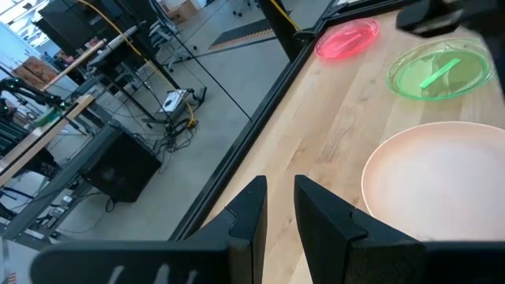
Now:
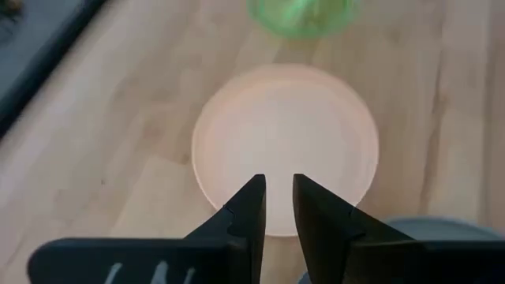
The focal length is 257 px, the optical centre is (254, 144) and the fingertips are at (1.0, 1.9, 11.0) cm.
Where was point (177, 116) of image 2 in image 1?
[342, 171]
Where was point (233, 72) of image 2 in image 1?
[385, 135]
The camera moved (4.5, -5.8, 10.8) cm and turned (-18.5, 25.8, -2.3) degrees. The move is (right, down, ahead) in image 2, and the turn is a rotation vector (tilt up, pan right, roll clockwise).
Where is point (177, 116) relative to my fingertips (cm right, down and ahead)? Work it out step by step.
Same point in image 1: (342, 171)
Lens distortion: small
Corrected for the turn = (342, 171) rotated by (18.5, -25.8, 2.3) degrees = (223, 87)
Disparity in x = 223 − 177 = 46 px
Pixels from centre = 223 − 254 = -31 px
Depth = (focal length × move right − pixels from centre × move ahead) ÷ disparity = (257 × 4.5 − (-31) × 10.8) ÷ 46 = (1156.5 − (-334.8)) ÷ 46 = 1491.3 ÷ 46 = 32.4 cm
Right of the camera = (x − centre x) × depth ÷ focal length = (177 − 254) × 32.4 ÷ 257 = -9.7 cm
Down from the camera = (y − centre y) × depth ÷ focal length = (116 − 144) × 32.4 ÷ 257 = -3.5 cm
From the fingertips = (right, down, depth) − fingertips = (-9.7, -3.5, 32.4) − (1.0, 1.9, 11.0) = (-10.7, -5.4, 21.4) cm
Between the fingers? no
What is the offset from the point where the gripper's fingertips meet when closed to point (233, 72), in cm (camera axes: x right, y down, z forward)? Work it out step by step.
Same point in image 1: (385, 135)
Lens distortion: small
Corrected for the turn = (385, 135) rotated by (18.5, -25.8, 2.3) degrees = (264, 56)
Disparity in x = 264 − 233 = 31 px
Pixels from centre = 264 − 254 = 10 px
Depth = (focal length × move right − pixels from centre × move ahead) ÷ disparity = (257 × 4.5 − 10 × 10.8) ÷ 31 = (1156.5 − 108) ÷ 31 = 1048.5 ÷ 31 = 33.8 cm
Right of the camera = (x − centre x) × depth ÷ focal length = (233 − 254) × 33.8 ÷ 257 = -2.8 cm
Down from the camera = (y − centre y) × depth ÷ focal length = (72 − 144) × 33.8 ÷ 257 = -9.5 cm
From the fingertips = (right, down, depth) − fingertips = (-2.8, -9.5, 33.8) − (1.0, 1.9, 11.0) = (-3.8, -11.4, 22.8) cm
Between the fingers? no
